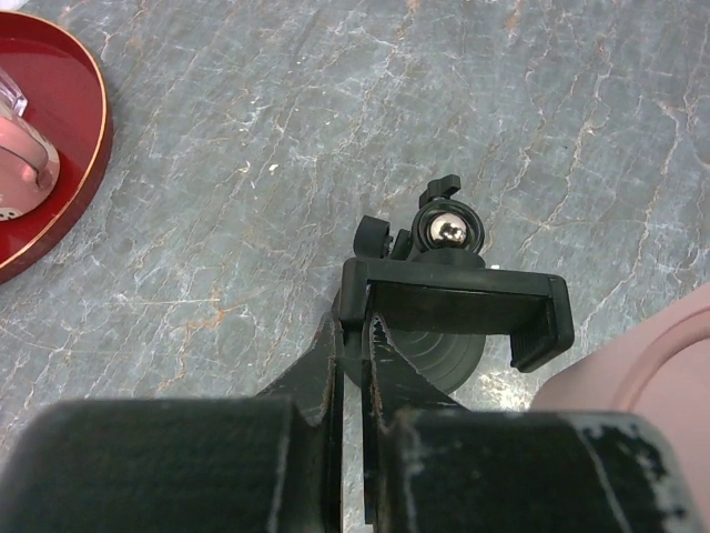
[request] What's the distance to pixel <669, 60> from the camera position?
[A] 81.7 centimeters
[B] 39.8 centimeters
[reply] [B]
[request] What's the distance to pixel <186, 515> from the camera position?
[A] 5.7 centimeters
[B] 3.0 centimeters
[reply] [B]
[request] What's the distance to pixel <49, 47> from the camera position?
[A] 79.2 centimeters
[B] 42.7 centimeters
[C] 146.9 centimeters
[D] 23.0 centimeters
[reply] [B]
